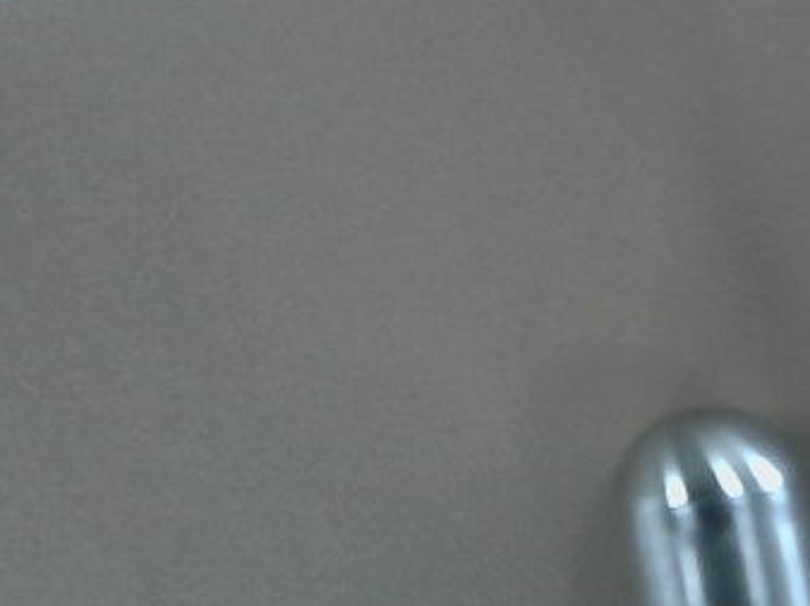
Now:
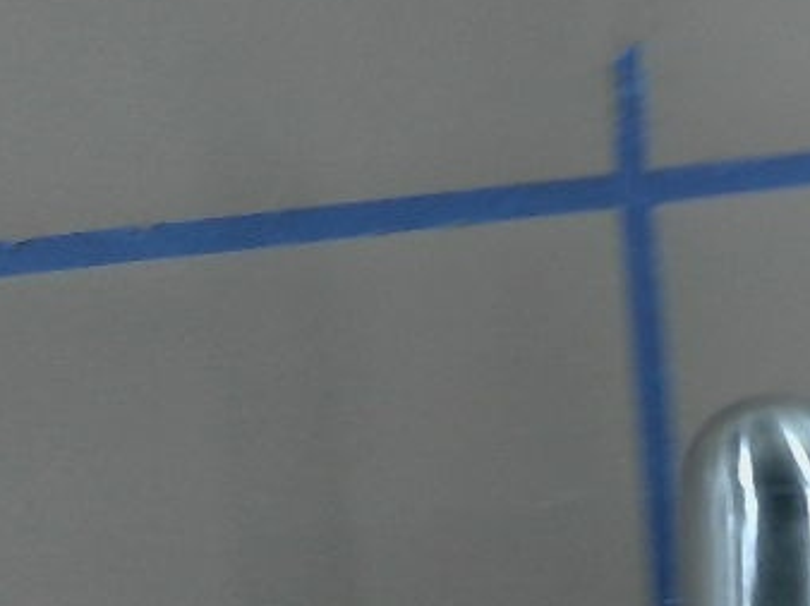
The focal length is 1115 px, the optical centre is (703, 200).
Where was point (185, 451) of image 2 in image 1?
[617, 265]
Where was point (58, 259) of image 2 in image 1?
out of view
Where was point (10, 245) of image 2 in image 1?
out of view
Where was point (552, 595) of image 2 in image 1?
out of view
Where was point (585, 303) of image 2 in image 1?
out of view
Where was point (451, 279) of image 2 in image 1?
out of view
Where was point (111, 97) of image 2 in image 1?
out of view
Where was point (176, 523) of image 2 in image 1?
[616, 399]
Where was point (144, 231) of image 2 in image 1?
out of view
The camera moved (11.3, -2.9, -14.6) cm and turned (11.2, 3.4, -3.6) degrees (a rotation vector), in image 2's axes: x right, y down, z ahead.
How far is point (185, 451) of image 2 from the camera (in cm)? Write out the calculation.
Match in image 1: (617, 265)
Lens distortion: small
Without the rotation = (617, 265) rotated by (-11.2, -3.4, 3.6) degrees = (535, 482)
Disparity in x = 535 - 185 = 350 px
Pixels from centre = 535 - 703 = -168 px
Depth = (focal length · move right - pixels from centre · move ahead) / disparity = (1115 · 11.3 - (-168) · (-14.6)) / 350 = (12599.5 - 2452.8) / 350 = 10146.7 / 350 = 29.0 cm
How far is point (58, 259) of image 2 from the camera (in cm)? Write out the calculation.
Match in image 1: out of view, so can't triangulate
Depth ≈ 29.6 cm
